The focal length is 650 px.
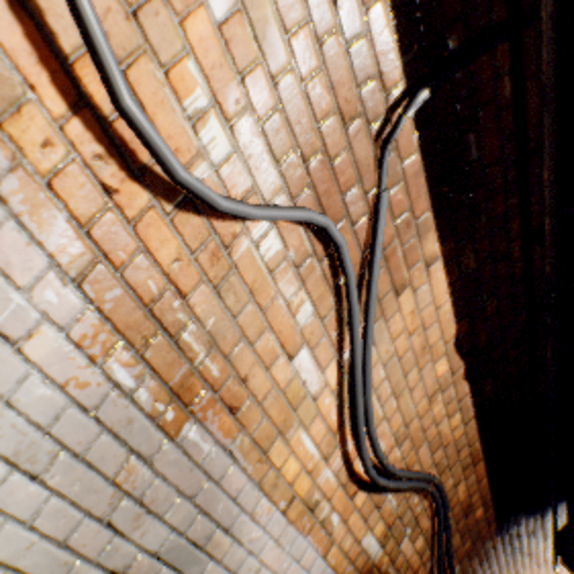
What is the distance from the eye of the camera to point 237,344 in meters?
2.05

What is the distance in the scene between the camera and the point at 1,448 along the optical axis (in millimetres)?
1483

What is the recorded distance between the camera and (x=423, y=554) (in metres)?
4.44

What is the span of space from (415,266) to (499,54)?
0.90 metres

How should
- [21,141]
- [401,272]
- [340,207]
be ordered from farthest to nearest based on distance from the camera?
[401,272] → [340,207] → [21,141]

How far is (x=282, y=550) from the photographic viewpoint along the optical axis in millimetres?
2764

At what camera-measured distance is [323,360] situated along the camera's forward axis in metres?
2.50

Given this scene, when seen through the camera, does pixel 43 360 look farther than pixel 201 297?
No

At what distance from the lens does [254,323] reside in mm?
2079

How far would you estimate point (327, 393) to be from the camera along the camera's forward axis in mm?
2623

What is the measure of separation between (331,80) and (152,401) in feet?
3.44

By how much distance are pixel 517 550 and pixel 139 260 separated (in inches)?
234

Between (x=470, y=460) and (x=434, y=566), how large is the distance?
95cm

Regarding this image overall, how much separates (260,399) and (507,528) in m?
4.34

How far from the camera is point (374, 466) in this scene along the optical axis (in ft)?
10.7

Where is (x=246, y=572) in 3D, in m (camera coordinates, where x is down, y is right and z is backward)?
(1.07, -0.15, -2.57)

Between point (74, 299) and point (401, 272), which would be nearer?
point (74, 299)

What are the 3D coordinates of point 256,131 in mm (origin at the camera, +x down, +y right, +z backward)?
(-429, -82, -1764)

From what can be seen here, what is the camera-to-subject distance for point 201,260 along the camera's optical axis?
179cm

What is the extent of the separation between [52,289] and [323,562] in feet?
7.34

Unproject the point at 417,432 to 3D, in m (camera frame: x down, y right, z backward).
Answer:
(0.76, 0.70, -3.52)

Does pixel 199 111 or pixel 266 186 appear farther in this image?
pixel 266 186

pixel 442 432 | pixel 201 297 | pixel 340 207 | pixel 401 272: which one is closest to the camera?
pixel 201 297
